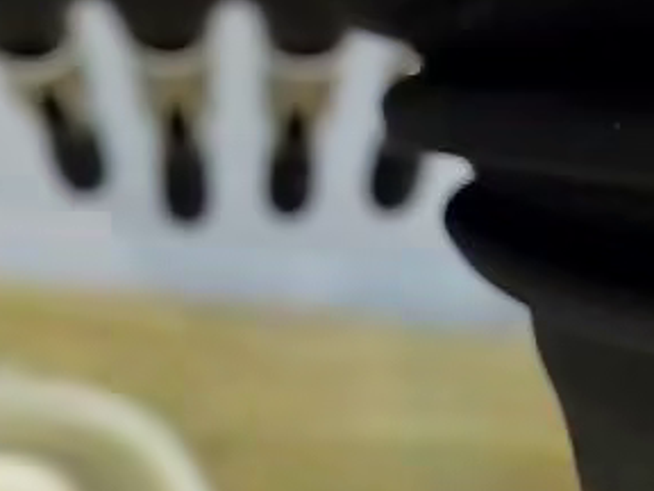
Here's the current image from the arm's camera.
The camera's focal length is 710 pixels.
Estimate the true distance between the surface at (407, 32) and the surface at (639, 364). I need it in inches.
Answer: 1.8 inches
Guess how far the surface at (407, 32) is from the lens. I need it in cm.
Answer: 7.8 centimetres
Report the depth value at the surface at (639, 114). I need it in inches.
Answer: 2.5 inches
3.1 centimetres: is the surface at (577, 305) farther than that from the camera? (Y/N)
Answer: Y
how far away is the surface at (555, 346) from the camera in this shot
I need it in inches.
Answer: 3.7 inches
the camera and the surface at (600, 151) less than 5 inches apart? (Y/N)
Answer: Y
